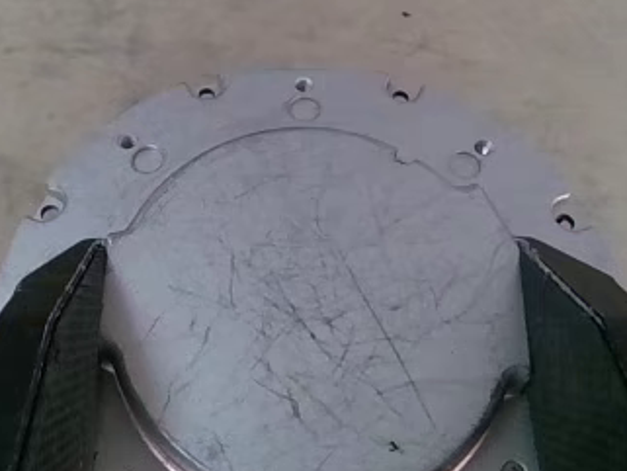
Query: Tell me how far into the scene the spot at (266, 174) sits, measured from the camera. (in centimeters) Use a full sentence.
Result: The range from the camera to the spot at (266, 174) is 11.3 cm.
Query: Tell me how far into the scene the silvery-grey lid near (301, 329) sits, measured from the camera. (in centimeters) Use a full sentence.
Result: The range from the camera to the silvery-grey lid near (301, 329) is 10.3 cm.
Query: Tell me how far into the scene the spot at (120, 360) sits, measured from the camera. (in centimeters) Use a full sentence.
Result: The range from the camera to the spot at (120, 360) is 10.0 cm.
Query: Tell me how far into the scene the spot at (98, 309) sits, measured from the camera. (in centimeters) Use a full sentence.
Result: The range from the camera to the spot at (98, 309) is 10.0 cm.
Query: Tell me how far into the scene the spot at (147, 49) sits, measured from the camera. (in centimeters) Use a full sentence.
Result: The range from the camera to the spot at (147, 49) is 16.5 cm.
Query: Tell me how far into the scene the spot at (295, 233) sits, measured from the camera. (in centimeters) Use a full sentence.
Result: The range from the camera to the spot at (295, 233) is 10.9 cm.
